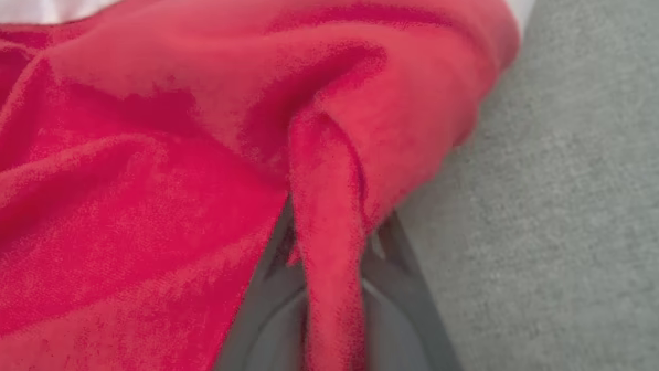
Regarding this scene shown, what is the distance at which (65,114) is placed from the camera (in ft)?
0.455

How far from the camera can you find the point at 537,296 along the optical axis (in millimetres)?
111

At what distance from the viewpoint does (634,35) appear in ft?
0.384

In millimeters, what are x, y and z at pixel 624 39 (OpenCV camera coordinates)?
(65, -32, 117)

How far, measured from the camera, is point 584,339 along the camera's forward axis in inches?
4.22

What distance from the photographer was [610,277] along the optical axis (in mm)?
108

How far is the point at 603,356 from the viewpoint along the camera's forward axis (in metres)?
0.106

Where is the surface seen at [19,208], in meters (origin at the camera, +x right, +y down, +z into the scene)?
(-0.072, 0.005, 0.128)

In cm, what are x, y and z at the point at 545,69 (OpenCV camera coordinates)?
(4.9, -2.6, 12.2)

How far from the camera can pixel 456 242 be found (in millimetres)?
118

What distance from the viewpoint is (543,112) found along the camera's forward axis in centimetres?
11.9

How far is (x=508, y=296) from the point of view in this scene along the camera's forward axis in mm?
113
